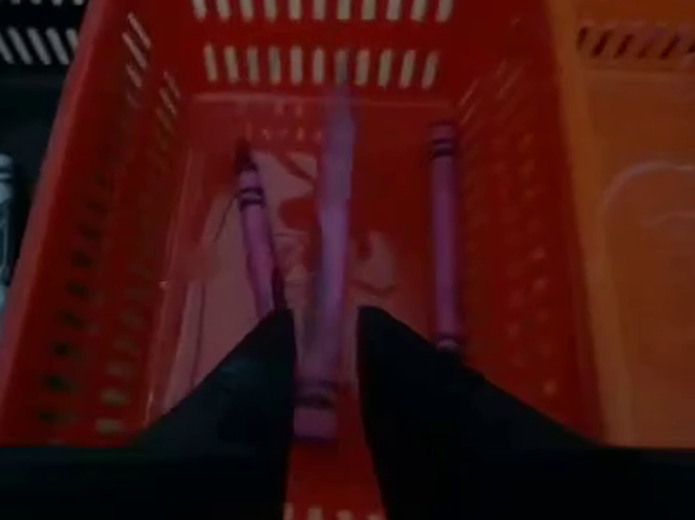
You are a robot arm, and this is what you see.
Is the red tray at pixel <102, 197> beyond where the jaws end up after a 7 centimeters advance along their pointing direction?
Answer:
no
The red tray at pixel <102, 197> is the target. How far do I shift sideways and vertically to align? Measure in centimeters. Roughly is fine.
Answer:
left by 5 centimeters, then up by 2 centimeters
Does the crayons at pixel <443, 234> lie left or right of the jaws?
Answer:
right
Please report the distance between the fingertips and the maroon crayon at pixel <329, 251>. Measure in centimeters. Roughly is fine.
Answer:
6 centimeters
